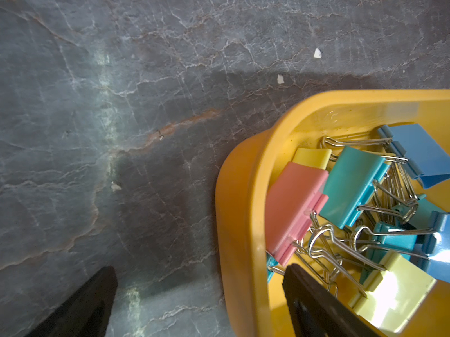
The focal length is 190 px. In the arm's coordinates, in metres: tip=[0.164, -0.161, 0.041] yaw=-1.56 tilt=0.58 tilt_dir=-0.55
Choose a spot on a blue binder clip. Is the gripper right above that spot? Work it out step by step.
Blue binder clip: pixel (407, 143)
Going straight down, the gripper lands at: (183, 246)
Gap right in the image ≈ 0.187 m
Gap up in the image ≈ 0.069 m
Image right, in the arm's axes = (cos(yaw), sin(yaw)) = (cos(-1.56), sin(-1.56)) = (0.011, -1.000)
Image up, in the arm's axes = (-sin(yaw), cos(yaw)) = (1.000, 0.011)
Move = gap right × image right + gap up × image up = 0.187 × (0.011, -1.000) + 0.069 × (1.000, 0.011) = (0.071, -0.186) m
New position = tip + move = (0.164, -0.161) + (0.071, -0.186) = (0.235, -0.347) m
Length of the move = √(0.071² + (-0.186)²) = 0.199 m
Lined up (within 0.02 m)? 0.199 ≥ 0.02, so no
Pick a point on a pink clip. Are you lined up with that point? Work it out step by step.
Pink clip: pixel (295, 197)
Going straight down, the gripper lands at: (183, 246)
Gap right in the image ≈ 0.058 m
Gap up in the image ≈ 0.033 m
Image right, in the arm's axes = (cos(yaw), sin(yaw)) = (cos(-1.56), sin(-1.56)) = (0.011, -1.000)
Image up, in the arm's axes = (-sin(yaw), cos(yaw)) = (1.000, 0.011)
Move = gap right × image right + gap up × image up = 0.058 × (0.011, -1.000) + 0.033 × (1.000, 0.011) = (0.034, -0.058) m
New position = tip + move = (0.164, -0.161) + (0.034, -0.058) = (0.198, -0.219) m
Length of the move = √(0.034² + (-0.058)²) = 0.067 m
Lined up (within 0.02 m)? 0.067 ≥ 0.02, so no
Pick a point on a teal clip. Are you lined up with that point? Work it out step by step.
Teal clip: pixel (349, 188)
Going straight down, the gripper lands at: (183, 246)
Gap right in the image ≈ 0.109 m
Gap up in the image ≈ 0.036 m
Image right, in the arm's axes = (cos(yaw), sin(yaw)) = (cos(-1.56), sin(-1.56)) = (0.011, -1.000)
Image up, in the arm's axes = (-sin(yaw), cos(yaw)) = (1.000, 0.011)
Move = gap right × image right + gap up × image up = 0.109 × (0.011, -1.000) + 0.036 × (1.000, 0.011) = (0.037, -0.109) m
New position = tip + move = (0.164, -0.161) + (0.037, -0.109) = (0.201, -0.270) m
Length of the move = √(0.037² + (-0.109)²) = 0.115 m
Lined up (within 0.02 m)? 0.115 ≥ 0.02, so no
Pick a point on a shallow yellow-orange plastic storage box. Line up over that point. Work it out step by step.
Shallow yellow-orange plastic storage box: pixel (265, 150)
Going straight down, the gripper lands at: (183, 246)
Gap right in the image ≈ 0.015 m
Gap up in the image ≈ 0.056 m
Image right, in the arm's axes = (cos(yaw), sin(yaw)) = (cos(-1.56), sin(-1.56)) = (0.011, -1.000)
Image up, in the arm's axes = (-sin(yaw), cos(yaw)) = (1.000, 0.011)
Move = gap right × image right + gap up × image up = 0.015 × (0.011, -1.000) + 0.056 × (1.000, 0.011) = (0.056, -0.014) m
New position = tip + move = (0.164, -0.161) + (0.056, -0.014) = (0.220, -0.175) m
Length of the move = √(0.056² + (-0.014)²) = 0.058 m
Lined up before moving (within 0.02 m)? 0.058 ≥ 0.02, so no
